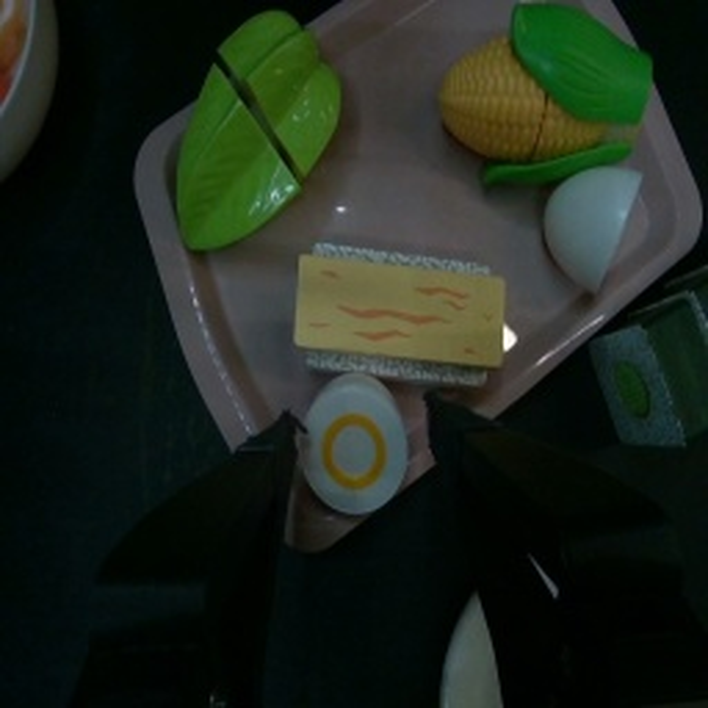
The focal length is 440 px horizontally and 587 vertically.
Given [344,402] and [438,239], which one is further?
[438,239]

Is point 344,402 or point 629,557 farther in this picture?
point 344,402

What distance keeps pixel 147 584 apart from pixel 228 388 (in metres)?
0.118

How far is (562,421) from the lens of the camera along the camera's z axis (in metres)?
0.201

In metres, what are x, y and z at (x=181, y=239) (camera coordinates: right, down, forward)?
(-0.076, -0.039, 0.189)

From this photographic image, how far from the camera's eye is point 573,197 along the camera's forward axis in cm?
18.4

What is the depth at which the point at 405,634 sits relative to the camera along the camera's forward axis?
191 mm

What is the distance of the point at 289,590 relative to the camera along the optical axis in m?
0.189

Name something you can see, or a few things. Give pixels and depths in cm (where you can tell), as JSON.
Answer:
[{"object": "white egg", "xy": [593, 222], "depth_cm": 17.9}, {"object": "yellow yolk", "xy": [355, 443]}, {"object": "pink tray", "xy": [167, 222], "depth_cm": 18.9}, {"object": "corn", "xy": [532, 98], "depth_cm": 18.0}]

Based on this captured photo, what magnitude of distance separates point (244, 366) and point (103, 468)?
0.069 m

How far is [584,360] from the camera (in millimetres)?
204

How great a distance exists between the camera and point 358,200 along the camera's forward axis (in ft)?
0.672

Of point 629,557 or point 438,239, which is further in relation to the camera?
point 438,239

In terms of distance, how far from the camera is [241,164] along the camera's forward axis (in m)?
0.177

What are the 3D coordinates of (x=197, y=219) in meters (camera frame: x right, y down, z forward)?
(-0.066, -0.043, 0.180)

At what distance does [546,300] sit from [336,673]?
0.522 feet

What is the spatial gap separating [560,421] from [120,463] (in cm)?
19.9

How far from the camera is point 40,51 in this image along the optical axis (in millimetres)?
173
